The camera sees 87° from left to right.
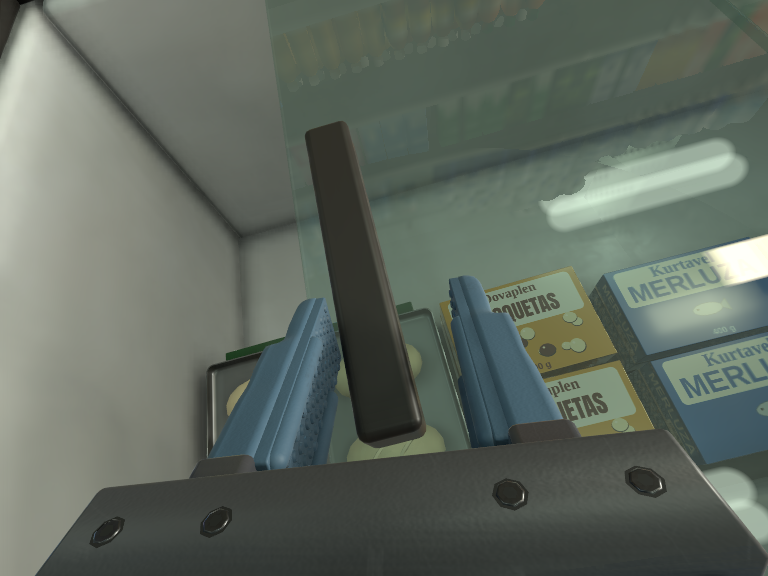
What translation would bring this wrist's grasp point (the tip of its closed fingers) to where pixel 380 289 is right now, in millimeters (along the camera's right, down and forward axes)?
(-5, -11, 9)

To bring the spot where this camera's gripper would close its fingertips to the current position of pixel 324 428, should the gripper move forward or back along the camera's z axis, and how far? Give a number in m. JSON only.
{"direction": "back", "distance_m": 0.033}

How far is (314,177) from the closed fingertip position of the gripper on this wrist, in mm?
86

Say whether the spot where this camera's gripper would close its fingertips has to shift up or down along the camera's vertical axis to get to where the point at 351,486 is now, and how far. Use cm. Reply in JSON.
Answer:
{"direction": "down", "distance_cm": 1.8}

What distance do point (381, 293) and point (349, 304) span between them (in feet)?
0.045

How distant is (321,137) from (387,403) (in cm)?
13.8

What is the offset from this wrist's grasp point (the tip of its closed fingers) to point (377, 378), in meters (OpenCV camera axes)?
(-0.005, 0.021, -0.007)

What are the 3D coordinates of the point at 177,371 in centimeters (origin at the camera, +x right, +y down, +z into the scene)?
(-24.8, 10.0, 48.2)

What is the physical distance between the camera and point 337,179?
0.628ft

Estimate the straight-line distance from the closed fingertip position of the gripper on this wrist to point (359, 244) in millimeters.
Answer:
39

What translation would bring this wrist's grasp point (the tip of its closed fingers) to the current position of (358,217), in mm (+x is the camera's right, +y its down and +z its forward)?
(-15, -44, 26)

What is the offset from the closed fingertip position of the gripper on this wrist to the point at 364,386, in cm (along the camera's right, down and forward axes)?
(-1.0, 2.4, -0.8)

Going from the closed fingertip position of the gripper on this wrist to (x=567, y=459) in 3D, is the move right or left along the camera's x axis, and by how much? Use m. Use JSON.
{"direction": "right", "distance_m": 0.024}

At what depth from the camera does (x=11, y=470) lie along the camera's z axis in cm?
27.2

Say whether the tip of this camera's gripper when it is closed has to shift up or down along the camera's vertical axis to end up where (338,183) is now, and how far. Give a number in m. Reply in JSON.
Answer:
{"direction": "up", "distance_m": 0.062}

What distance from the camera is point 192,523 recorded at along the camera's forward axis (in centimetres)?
6.0

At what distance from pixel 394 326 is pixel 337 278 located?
1.28 inches

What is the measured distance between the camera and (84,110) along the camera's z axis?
444 mm

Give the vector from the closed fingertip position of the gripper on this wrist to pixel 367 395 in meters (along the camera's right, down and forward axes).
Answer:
(-0.009, 0.026, -0.009)

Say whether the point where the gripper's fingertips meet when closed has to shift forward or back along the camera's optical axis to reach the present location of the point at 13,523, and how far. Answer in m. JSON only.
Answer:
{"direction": "forward", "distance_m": 0.111}
